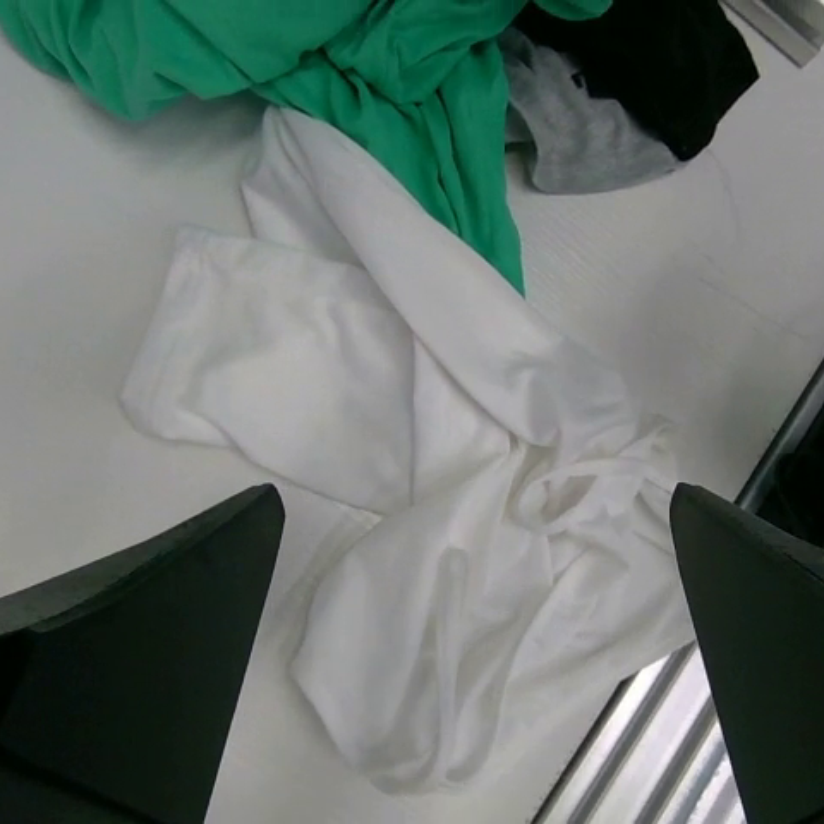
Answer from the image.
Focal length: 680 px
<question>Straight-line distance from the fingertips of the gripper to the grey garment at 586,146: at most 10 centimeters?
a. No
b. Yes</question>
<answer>a</answer>
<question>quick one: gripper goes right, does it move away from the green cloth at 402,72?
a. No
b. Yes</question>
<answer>b</answer>
